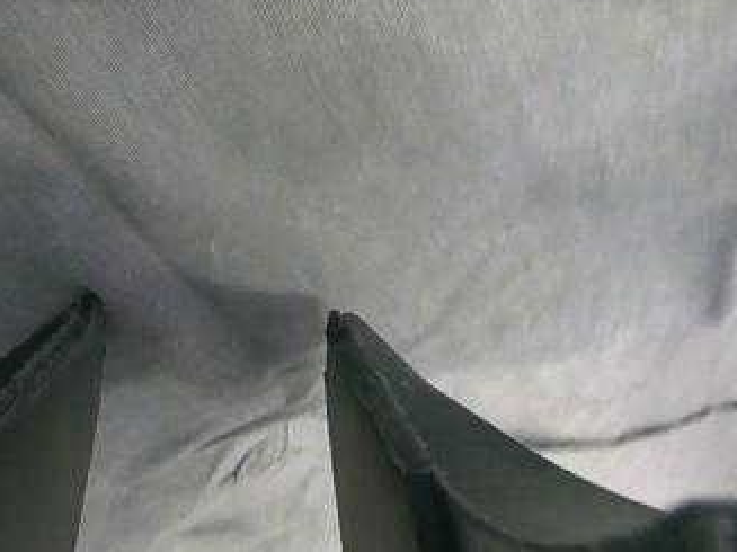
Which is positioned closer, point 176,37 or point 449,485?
point 449,485

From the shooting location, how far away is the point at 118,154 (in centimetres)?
15.7

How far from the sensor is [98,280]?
16.4 centimetres

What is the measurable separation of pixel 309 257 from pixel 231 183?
3.3 centimetres

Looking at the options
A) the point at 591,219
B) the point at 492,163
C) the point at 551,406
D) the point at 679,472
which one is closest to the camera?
the point at 492,163

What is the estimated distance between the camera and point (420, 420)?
0.10m

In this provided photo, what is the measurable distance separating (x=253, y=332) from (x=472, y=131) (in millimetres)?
80

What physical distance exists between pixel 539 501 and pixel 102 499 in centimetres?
13.7

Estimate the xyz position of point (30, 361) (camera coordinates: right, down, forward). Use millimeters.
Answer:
(-44, 11, 110)

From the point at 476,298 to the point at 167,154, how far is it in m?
0.12

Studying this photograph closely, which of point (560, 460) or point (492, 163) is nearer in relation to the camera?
point (492, 163)

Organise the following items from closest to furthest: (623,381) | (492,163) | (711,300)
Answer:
(492,163) → (623,381) → (711,300)

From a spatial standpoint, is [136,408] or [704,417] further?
[704,417]

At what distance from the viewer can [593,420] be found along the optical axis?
36.7 cm

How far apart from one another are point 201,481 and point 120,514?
2.3 cm

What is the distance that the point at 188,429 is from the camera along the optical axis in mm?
201

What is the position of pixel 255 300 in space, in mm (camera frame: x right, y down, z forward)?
(-26, 6, 200)

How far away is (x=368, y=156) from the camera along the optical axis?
211mm

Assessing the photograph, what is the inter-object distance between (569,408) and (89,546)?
0.21m

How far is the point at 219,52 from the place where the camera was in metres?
0.17

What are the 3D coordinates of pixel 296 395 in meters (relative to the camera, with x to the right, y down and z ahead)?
(-0.019, 0.030, 0.225)

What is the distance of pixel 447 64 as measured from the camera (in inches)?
8.68

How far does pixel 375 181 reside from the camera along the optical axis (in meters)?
0.21
